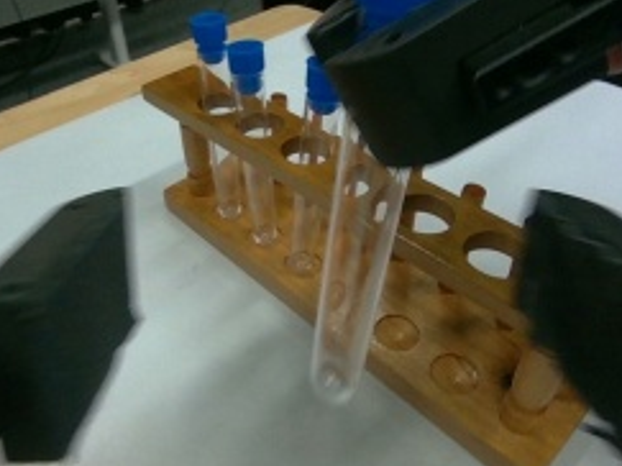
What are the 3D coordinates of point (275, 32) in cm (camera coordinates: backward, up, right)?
(-57.3, 21.1, -3.8)

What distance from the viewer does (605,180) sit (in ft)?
1.189

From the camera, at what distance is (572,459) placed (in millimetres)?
230

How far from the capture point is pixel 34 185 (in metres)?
0.359

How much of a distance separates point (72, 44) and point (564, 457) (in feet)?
7.142

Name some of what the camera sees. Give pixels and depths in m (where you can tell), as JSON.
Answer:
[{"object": "wooden rack", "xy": [446, 380], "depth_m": 0.239}, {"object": "clear test tube", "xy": [357, 254]}]

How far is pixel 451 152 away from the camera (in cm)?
9.2

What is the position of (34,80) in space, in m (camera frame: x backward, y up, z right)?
(-1.791, 0.514, -0.934)

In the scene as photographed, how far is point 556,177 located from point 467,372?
17.8 centimetres

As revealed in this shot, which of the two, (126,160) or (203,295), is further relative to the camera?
(126,160)

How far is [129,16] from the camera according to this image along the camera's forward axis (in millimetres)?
2211

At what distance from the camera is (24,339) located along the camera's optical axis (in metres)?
0.066

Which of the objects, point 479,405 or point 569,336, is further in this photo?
point 479,405

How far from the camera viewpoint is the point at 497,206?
34.2 cm

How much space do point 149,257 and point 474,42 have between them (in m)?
0.259

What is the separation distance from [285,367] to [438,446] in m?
0.073

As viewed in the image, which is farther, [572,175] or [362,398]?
[572,175]

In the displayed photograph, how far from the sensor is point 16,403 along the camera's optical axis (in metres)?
0.070
